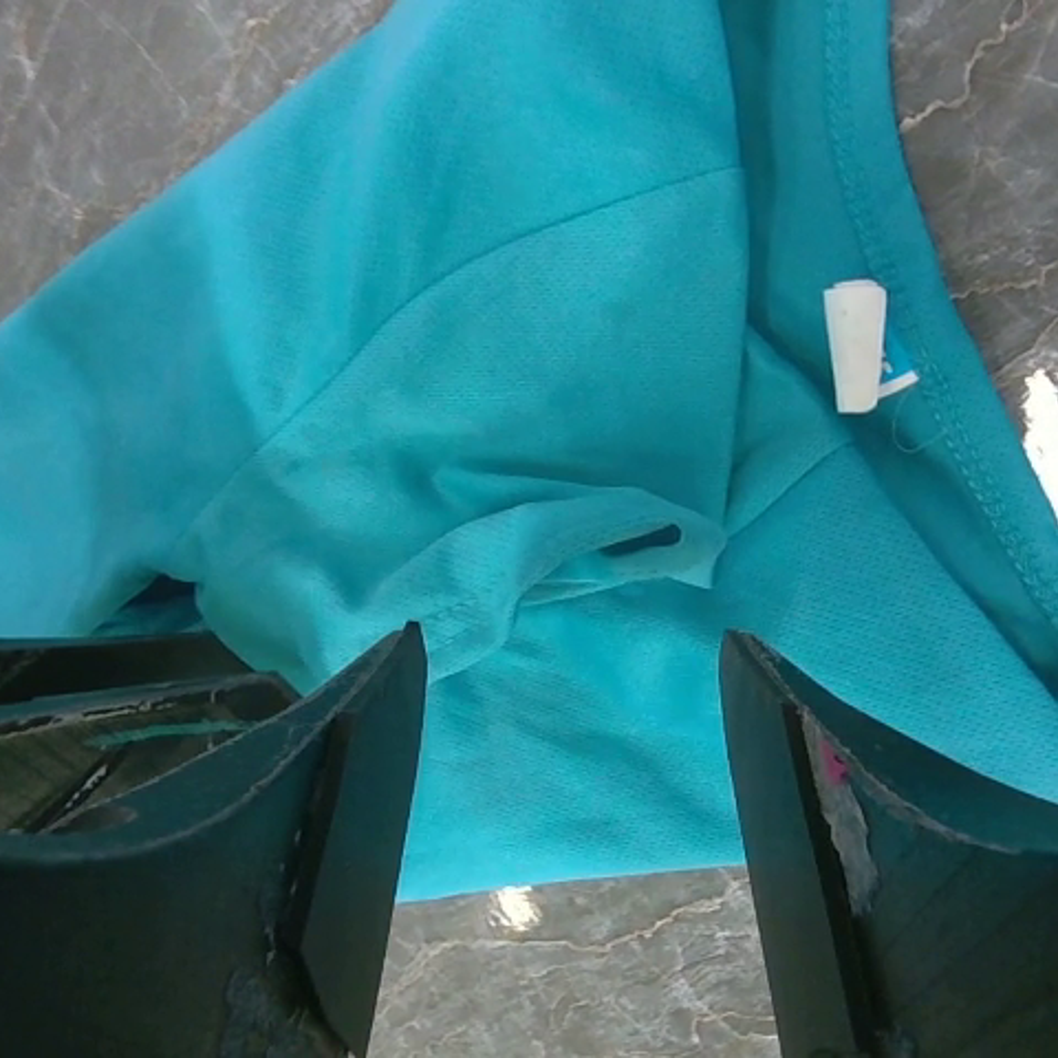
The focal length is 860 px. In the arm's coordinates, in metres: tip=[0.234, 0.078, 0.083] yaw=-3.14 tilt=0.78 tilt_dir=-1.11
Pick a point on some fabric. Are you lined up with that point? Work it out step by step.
Fabric: at (457, 358)
Where the gripper would land, going straight down: (666, 583)
Gap right in the image: about -0.050 m
Gap up in the image: about 0.050 m
Image right, in the arm's axes = (cos(yaw), sin(yaw)) = (cos(-3.14), sin(-3.14)) = (-1.000, -0.002)
Image up, in the arm's axes = (-sin(yaw), cos(yaw)) = (0.002, -1.000)
Move = gap right * image right + gap up * image up = -0.050 * (-1.000, -0.002) + 0.050 * (0.002, -1.000) = (0.050, -0.050) m
Goal = tip + move = (0.234, 0.078) + (0.050, -0.050) = (0.284, 0.028) m
Length of the move = sqrt(0.050^2 + (-0.050)^2) = 0.071 m
Lined up (within 0.02 m)? 0.071 >= 0.02, so no
